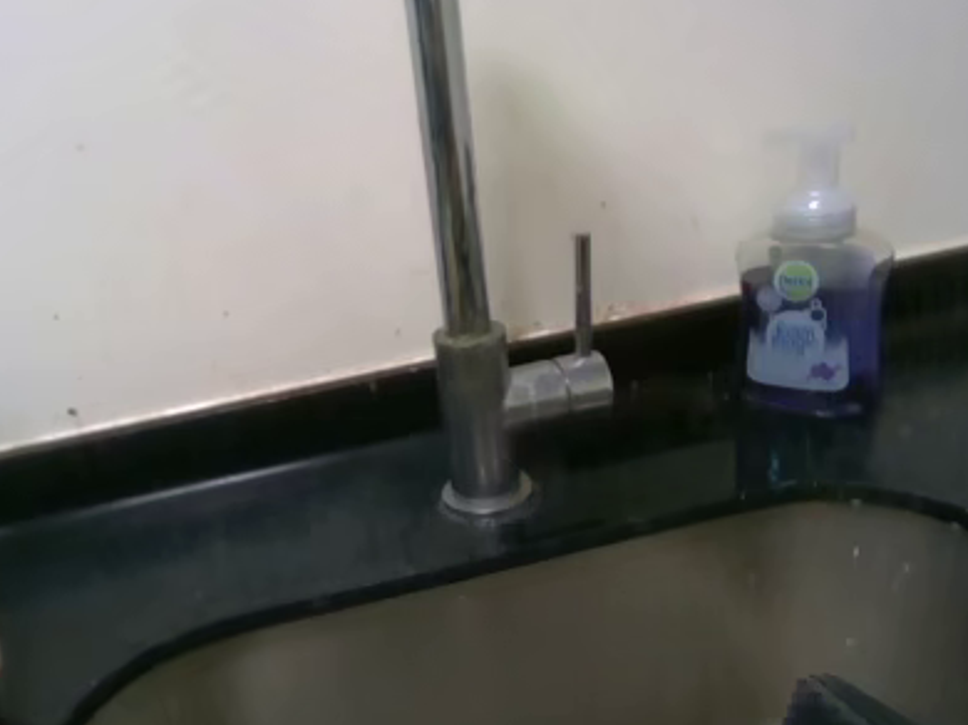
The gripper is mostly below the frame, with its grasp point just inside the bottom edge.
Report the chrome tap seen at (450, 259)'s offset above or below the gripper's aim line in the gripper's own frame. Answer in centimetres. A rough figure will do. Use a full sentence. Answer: The up/down move of the end effector in its own frame that lines it up with the chrome tap seen at (450, 259) is 5 centimetres down.
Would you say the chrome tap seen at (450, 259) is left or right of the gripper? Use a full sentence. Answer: Measured against the claw, the chrome tap seen at (450, 259) lies right.
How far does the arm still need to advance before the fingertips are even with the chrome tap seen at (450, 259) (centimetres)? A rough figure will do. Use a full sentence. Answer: The axial distance from the jaws to the chrome tap seen at (450, 259) is 32 centimetres.
